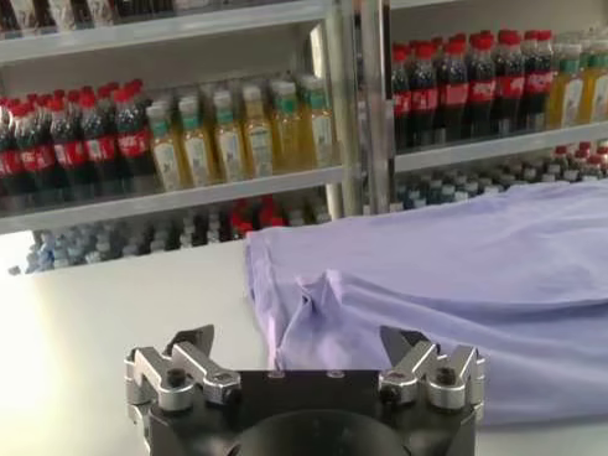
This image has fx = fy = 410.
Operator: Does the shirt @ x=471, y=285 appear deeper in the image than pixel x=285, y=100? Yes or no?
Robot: no
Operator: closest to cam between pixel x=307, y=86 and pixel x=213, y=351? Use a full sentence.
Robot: Of pixel x=307, y=86 and pixel x=213, y=351, the camera is closer to pixel x=213, y=351.
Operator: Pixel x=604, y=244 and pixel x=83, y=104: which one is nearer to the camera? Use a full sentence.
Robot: In the depth comparison of pixel x=604, y=244 and pixel x=83, y=104, the closer one is pixel x=604, y=244.
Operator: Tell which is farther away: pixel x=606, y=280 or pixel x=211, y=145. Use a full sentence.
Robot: Comparing pixel x=211, y=145 and pixel x=606, y=280, the more distant object is pixel x=211, y=145.
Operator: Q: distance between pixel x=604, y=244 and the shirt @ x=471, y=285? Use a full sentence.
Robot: The estimated distance from the shirt @ x=471, y=285 to pixel x=604, y=244 is 132 millimeters.
